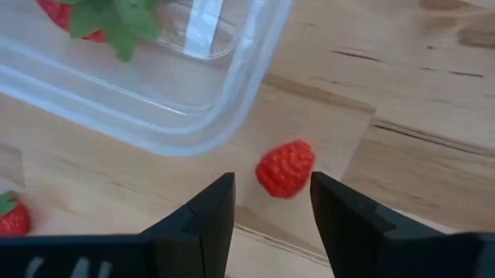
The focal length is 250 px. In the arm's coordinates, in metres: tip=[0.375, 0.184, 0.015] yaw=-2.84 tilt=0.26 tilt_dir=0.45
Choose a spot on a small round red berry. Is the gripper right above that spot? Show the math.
Small round red berry: at (286, 167)
Spot straight below the gripper: (281, 167)
Offset right in the picture ~ 0.003 m
Offset up in the picture ~ 0.000 m
Picture right, in the arm's axes = (cos(yaw), sin(yaw)) = (cos(-2.84), sin(-2.84)) = (-0.955, -0.297)
Picture up, in the arm's axes = (-sin(yaw), cos(yaw)) = (0.297, -0.955)
Move = offset right * picture right + offset up * picture up = 0.003 * (-0.955, -0.297) + 0.000 * (0.297, -0.955) = (-0.003, -0.001) m
Target = tip + move = (0.375, 0.184) + (-0.003, -0.001) = (0.372, 0.183) m
Length of the move = sqrt((-0.003)**2 + (-0.001)**2) = 0.003 m
Lined up (within 0.02 m)? 0.003 < 0.02, so yes
